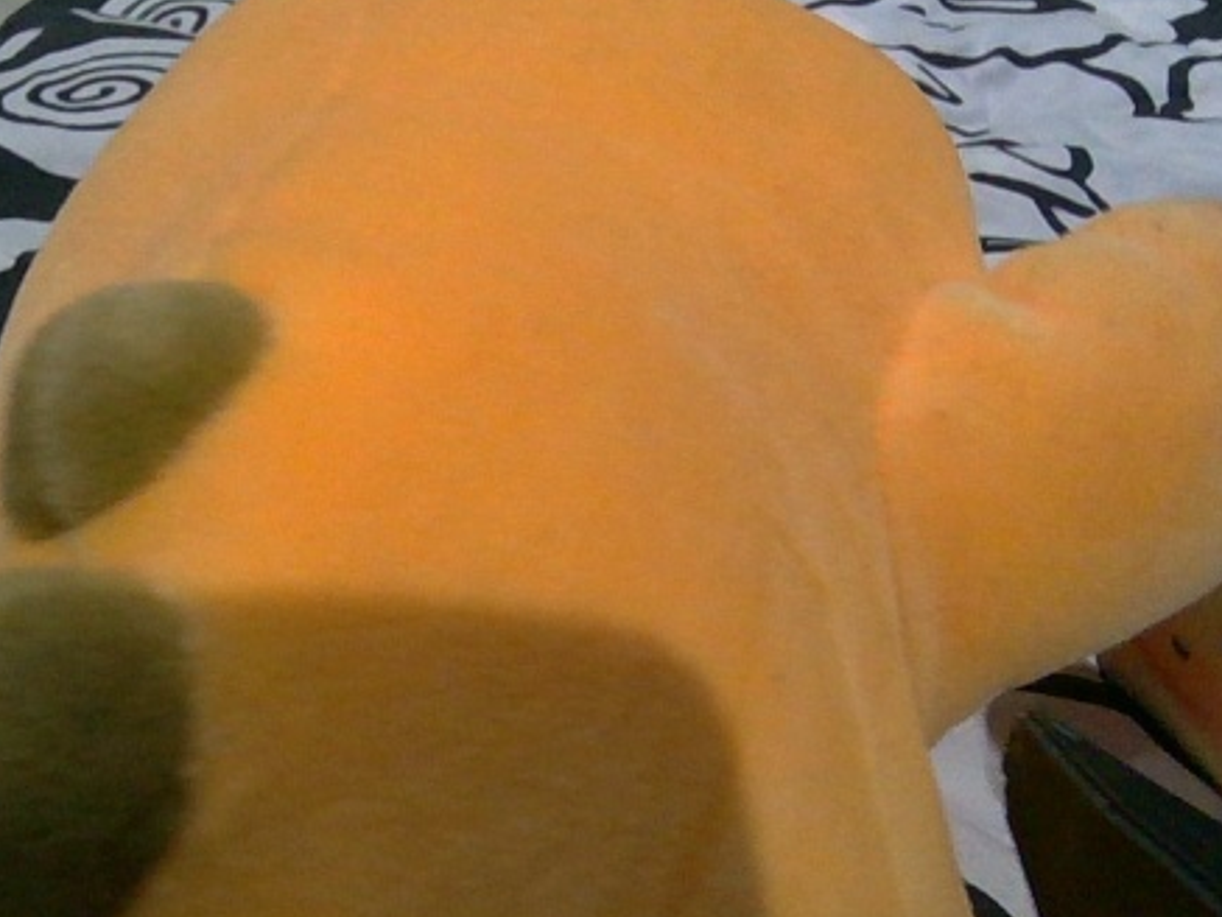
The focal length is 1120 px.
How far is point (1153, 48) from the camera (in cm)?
53.9
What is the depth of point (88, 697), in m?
0.061
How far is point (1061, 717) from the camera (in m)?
0.186
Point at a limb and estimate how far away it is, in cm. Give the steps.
Location: (1145, 412)
Edges: (1008, 261), (1176, 608)
Size in pixels = sqrt((1176 - 1008)**2 + (608 - 261)**2) = 386 px
Real size ~ 4.1 cm
Depth = focal length * real size / size in pixels = 1120 * 4.1 / 386 = 11.9 cm
